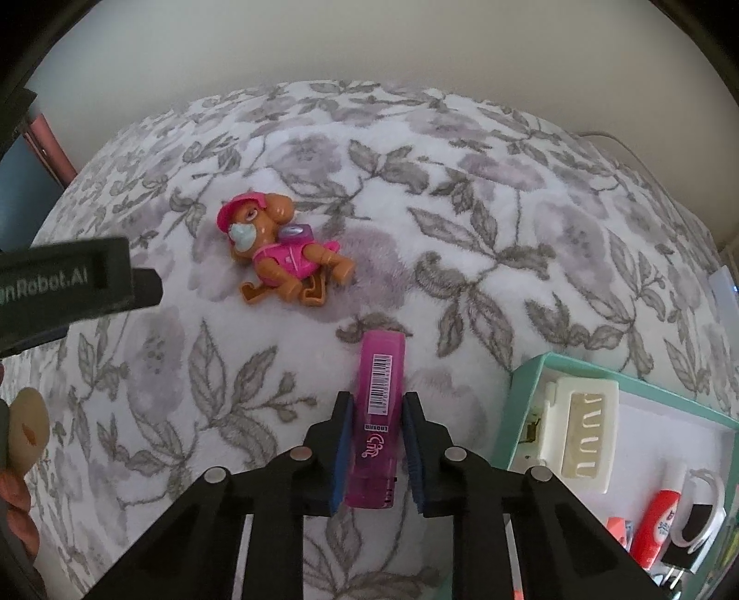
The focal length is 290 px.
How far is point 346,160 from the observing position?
189mm

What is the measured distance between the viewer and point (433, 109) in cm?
22.3

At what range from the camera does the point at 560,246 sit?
155 mm

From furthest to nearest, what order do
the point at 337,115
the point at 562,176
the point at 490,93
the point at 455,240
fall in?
1. the point at 490,93
2. the point at 337,115
3. the point at 562,176
4. the point at 455,240

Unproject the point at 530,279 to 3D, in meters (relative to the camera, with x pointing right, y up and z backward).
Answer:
(0.089, 0.026, -0.144)

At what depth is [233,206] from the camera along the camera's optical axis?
0.433 ft

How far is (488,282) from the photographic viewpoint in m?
0.138

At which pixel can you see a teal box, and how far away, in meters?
(522,397), 0.102 meters

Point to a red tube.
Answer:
[658,526]

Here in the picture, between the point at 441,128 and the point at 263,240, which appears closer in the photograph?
the point at 263,240

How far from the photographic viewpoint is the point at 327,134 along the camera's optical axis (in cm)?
20.5

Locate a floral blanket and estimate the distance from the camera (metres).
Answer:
(462, 240), 0.158 metres

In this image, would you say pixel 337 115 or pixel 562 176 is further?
pixel 337 115

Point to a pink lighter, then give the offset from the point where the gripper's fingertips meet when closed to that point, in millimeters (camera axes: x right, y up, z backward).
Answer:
[377, 416], offset (0, -1, 17)

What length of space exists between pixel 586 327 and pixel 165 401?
0.251m

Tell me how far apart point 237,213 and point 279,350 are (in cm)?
7.8

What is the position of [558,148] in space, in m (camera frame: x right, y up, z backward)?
(0.188, 0.181, -0.203)

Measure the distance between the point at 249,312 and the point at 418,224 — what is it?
11.1 cm

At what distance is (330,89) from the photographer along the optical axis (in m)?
0.253

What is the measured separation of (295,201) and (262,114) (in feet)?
0.611

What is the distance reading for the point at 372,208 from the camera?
0.170 m
